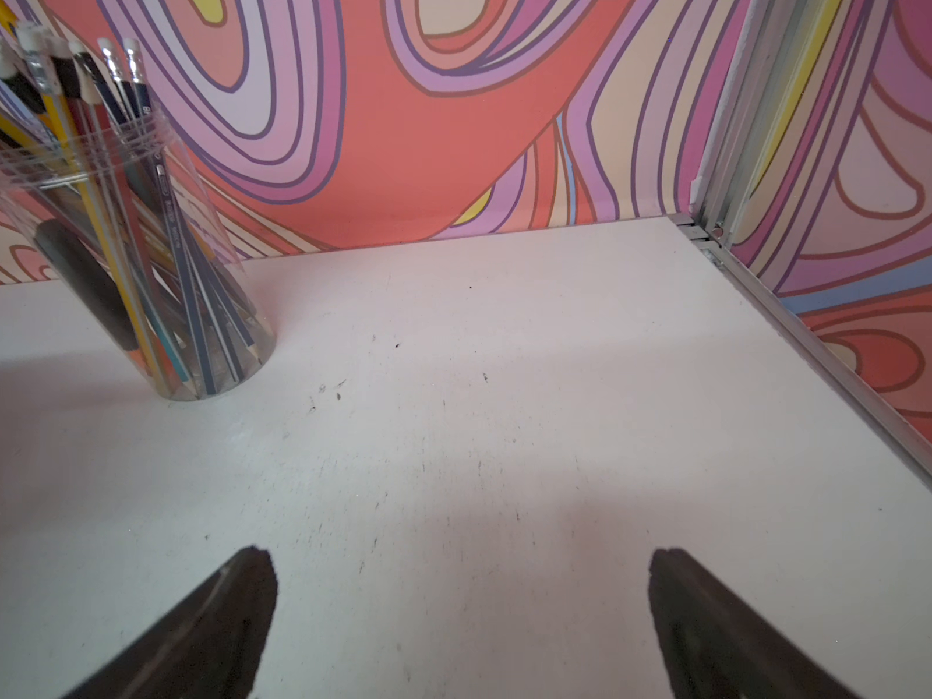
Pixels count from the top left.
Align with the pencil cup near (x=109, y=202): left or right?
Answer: Left
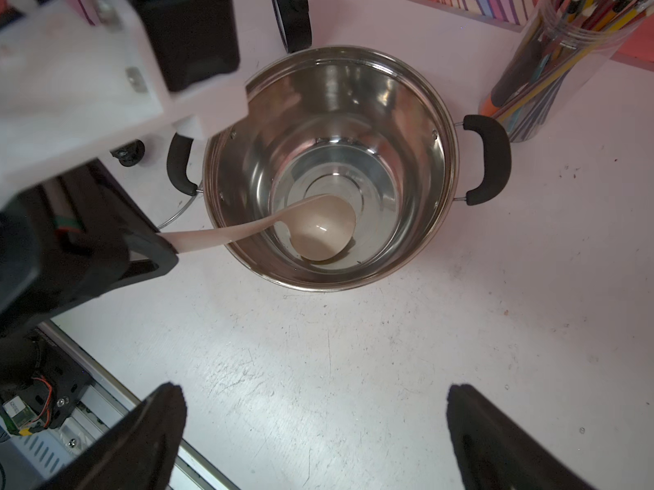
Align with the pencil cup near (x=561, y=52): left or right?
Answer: Right
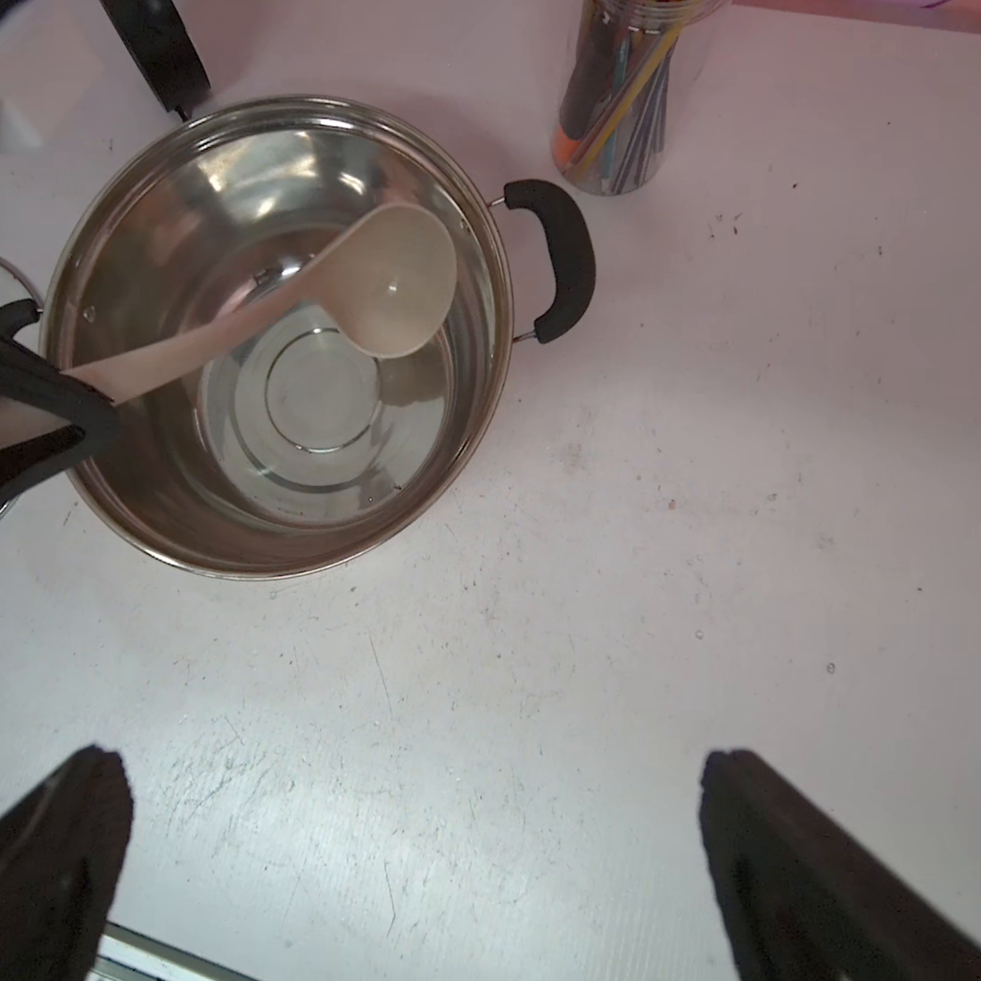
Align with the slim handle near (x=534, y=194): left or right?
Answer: Right
